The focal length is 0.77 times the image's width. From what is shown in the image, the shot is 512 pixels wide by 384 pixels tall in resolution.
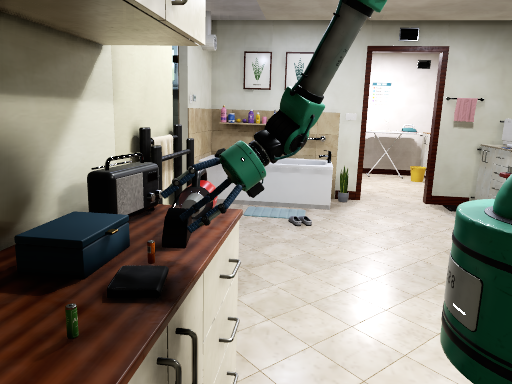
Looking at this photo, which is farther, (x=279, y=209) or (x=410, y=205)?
(x=410, y=205)

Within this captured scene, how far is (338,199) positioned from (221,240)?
4618 mm

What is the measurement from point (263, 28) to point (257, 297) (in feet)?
13.11

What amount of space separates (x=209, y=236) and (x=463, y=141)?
5.18 m

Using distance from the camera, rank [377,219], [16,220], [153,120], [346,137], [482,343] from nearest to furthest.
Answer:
[482,343]
[16,220]
[153,120]
[377,219]
[346,137]

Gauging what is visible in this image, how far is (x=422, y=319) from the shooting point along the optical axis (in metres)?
2.37

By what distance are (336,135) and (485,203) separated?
15.876 ft

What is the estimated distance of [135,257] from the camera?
0.88m

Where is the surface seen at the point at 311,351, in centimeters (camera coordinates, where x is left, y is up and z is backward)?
(-28.1, -80.9, -202.0)

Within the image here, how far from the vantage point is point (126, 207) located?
3.656 feet

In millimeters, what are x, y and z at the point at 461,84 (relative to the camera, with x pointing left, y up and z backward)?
(-2659, 1391, -5156)

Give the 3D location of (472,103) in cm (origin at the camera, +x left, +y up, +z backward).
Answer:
(-277.5, 113.5, -510.8)

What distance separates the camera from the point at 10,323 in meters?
0.60

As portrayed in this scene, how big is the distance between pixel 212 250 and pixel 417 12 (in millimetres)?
4828

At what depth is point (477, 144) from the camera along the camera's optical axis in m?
5.27

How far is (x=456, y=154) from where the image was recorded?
5.33 meters

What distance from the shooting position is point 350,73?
17.434ft

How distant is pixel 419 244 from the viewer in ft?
12.33

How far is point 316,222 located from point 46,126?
142.48 inches

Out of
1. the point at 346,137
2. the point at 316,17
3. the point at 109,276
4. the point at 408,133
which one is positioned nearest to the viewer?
the point at 109,276

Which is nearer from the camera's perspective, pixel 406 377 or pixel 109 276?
pixel 109 276

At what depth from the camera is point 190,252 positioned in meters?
0.92

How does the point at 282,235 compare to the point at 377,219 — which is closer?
the point at 282,235
